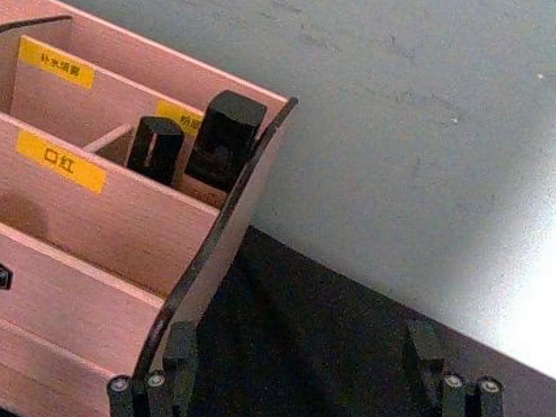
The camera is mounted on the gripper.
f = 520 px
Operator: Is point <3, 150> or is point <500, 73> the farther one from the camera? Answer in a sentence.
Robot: Of point <3, 150> and point <500, 73>, the one sitting further away is point <500, 73>.
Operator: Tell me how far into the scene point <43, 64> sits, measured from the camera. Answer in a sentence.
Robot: The depth of point <43, 64> is 0.303 metres.
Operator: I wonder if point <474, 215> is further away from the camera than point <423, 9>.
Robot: yes
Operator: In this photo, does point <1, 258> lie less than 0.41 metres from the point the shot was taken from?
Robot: yes
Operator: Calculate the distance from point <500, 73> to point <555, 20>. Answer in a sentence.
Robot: Measured point to point, point <500, 73> and point <555, 20> are 0.047 metres apart.
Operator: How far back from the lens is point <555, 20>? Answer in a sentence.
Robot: In this image, the depth of point <555, 20> is roughly 0.334 metres.
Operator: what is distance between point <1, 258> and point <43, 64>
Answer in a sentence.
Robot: Measured in 3D, the distance from point <1, 258> to point <43, 64> is 0.140 metres.
